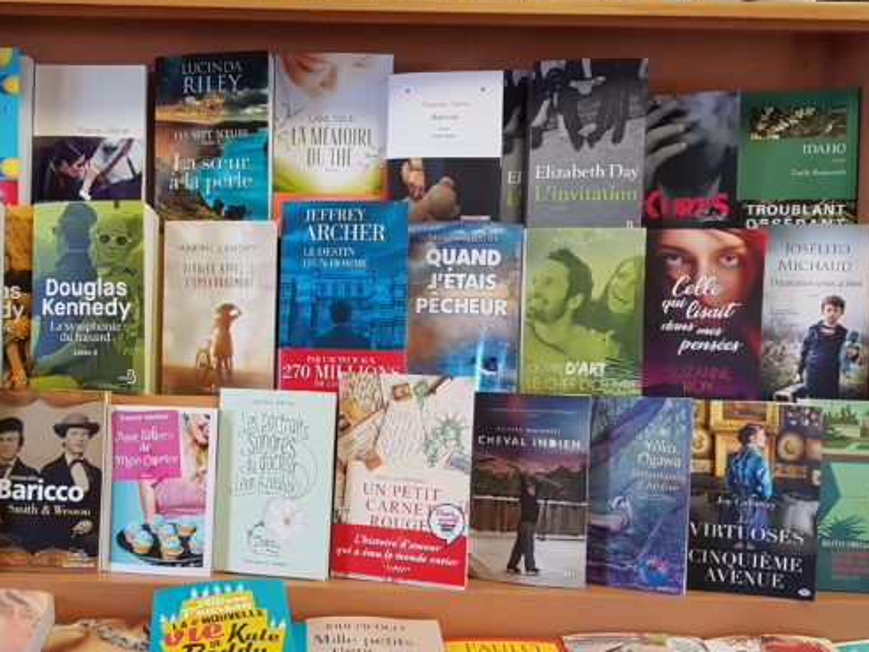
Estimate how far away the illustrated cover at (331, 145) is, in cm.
128.8
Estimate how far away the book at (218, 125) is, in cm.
128.9
